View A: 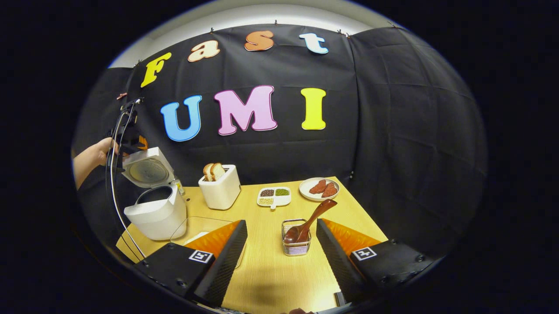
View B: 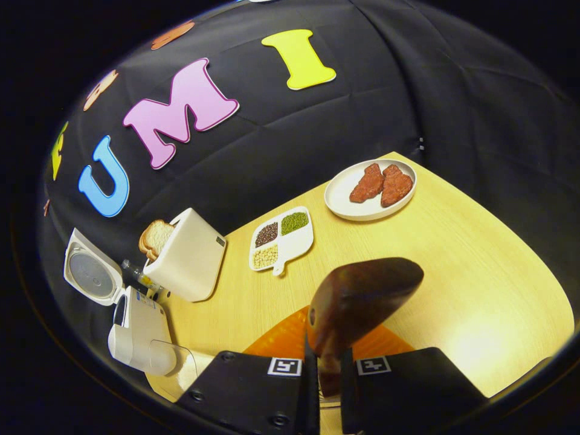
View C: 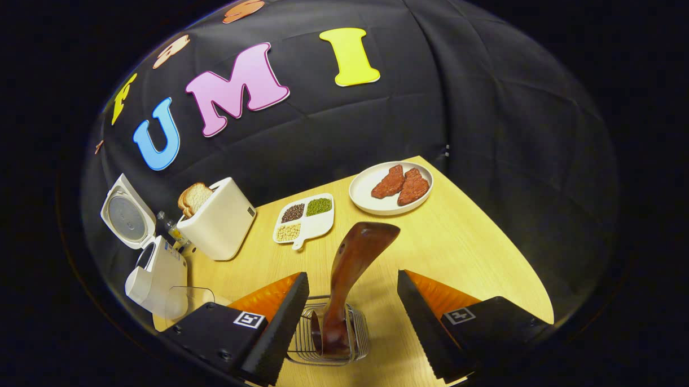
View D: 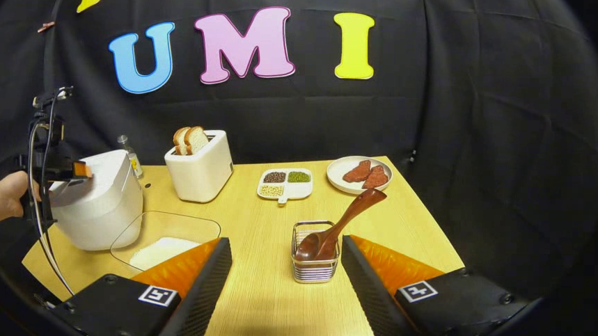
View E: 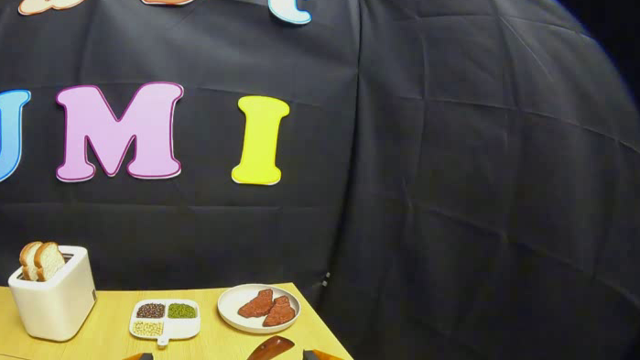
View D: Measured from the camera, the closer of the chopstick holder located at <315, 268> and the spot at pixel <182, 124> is the chopstick holder located at <315, 268>.
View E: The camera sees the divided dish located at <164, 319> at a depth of 494 millimetres.
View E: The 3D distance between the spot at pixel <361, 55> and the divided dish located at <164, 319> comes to 1209 millimetres.
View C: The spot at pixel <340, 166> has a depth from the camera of 661 millimetres.
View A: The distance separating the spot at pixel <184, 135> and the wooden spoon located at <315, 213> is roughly 856 millimetres.
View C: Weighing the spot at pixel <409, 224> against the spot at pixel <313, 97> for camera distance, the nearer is the spot at pixel <409, 224>.
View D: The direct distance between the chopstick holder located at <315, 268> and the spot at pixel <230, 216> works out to 291 millimetres.
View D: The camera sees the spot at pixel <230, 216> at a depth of 538 millimetres.
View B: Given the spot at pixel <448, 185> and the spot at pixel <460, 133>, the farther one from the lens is the spot at pixel <460, 133>.
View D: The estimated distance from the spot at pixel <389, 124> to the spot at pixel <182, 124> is 857 millimetres.
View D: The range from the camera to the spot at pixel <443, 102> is 760 millimetres.
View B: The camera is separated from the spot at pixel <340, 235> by 332 millimetres.
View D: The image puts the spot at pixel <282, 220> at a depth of 523 millimetres.
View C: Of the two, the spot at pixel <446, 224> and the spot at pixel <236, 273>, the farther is the spot at pixel <236, 273>.
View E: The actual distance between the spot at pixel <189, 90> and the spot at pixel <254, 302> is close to 672 millimetres.
